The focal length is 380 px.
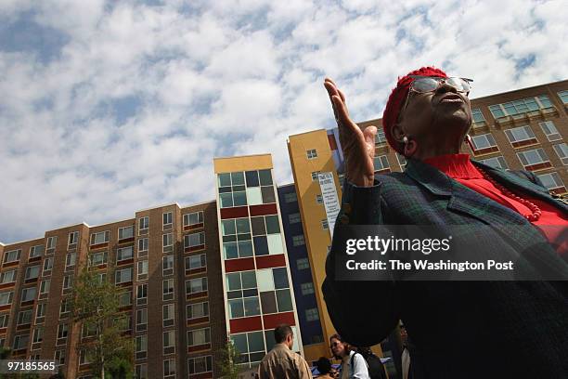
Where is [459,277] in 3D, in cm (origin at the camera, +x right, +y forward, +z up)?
(55, 118, -27)

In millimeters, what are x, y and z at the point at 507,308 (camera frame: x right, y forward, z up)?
(652, 1103, -348)

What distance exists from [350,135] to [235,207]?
3103cm

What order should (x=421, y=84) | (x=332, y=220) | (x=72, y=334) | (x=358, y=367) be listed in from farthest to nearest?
1. (x=72, y=334)
2. (x=332, y=220)
3. (x=358, y=367)
4. (x=421, y=84)

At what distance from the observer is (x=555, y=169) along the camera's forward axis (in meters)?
32.0

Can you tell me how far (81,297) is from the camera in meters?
26.0

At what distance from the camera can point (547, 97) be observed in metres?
35.7

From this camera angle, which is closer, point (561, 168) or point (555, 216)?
point (555, 216)

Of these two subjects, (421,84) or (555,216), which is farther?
(421,84)

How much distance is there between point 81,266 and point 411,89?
3973 centimetres

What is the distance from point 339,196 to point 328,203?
4.85 meters

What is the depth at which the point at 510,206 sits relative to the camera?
148 cm

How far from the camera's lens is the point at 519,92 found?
119ft

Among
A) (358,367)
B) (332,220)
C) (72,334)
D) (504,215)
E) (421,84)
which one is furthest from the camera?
(72,334)

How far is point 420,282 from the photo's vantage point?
122cm

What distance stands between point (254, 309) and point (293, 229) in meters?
11.6

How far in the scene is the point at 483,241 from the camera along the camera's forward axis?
4.07 ft

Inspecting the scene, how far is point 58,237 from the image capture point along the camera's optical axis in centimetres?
3862

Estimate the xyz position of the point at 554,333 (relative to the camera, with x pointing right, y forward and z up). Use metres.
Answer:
(0.77, 1.07, -0.41)

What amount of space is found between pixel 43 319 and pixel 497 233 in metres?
42.5

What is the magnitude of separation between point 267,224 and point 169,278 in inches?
424

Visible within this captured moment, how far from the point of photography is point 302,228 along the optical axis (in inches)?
1487

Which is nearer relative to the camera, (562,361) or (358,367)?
(562,361)
